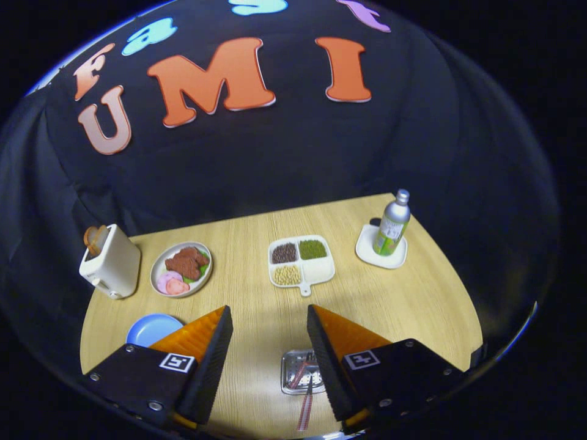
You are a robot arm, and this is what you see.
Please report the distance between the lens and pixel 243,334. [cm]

34.1 cm from the camera.

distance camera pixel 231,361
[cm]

Roughly 28.6 cm from the viewpoint.

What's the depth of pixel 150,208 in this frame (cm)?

Its depth is about 70.9 cm.

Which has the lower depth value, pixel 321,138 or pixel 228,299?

Pixel 228,299 is nearer.

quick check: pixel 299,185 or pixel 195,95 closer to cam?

Pixel 195,95 is nearer the lens.

